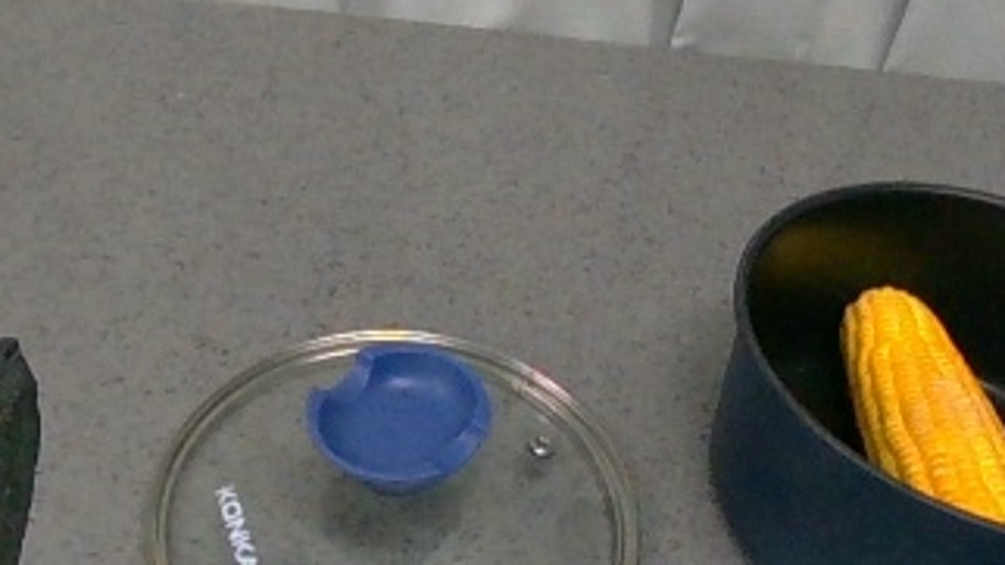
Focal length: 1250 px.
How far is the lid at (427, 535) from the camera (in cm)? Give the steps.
Real span ~ 16.7 cm
Edge pixels: (151, 535), (635, 535)
Span in the image = 635 - 151 = 484 px
Distance from the camera = focal length * real span / span in the image = 1250 * 16.7 / 484 = 43.1 cm
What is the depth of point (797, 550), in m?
0.404
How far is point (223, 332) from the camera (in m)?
0.515
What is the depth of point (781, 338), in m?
0.493
